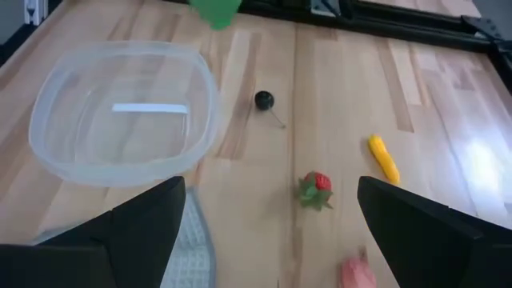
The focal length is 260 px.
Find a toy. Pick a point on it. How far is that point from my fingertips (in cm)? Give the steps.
Where the fingertips would meet: pixel (280, 188), depth ≈ 10.9 cm
Toy: pixel (376, 143), depth ≈ 31.4 cm
Ahead = object depth - fingertip depth = 31.4 - 10.9 = 20.5 cm
Right of the fingertips ≈ 13.5 cm
Down from the fingertips ≈ -1.8 cm
Total distance = √(ahead² + right² + down²) = √(20.5² + 13.5² + (-1.8)²) = 24.6 cm
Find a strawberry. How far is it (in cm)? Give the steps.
Pixel: (315, 186)
Edge pixels: (314, 208), (316, 172)
Size in pixels = √((316 - 314)² + (208 - 172)²) = 36 px
Physical size ≈ 3.8 cm
Distance from the camera = focal length × physical size / size in pixels = 260 × 3.8 / 36 = 27.4 cm
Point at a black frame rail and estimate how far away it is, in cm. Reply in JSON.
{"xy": [468, 33], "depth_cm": 46.8}
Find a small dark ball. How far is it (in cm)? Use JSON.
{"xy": [264, 98], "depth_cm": 32.2}
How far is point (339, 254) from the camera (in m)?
0.25
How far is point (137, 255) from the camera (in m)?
0.07
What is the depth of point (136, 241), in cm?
7.0
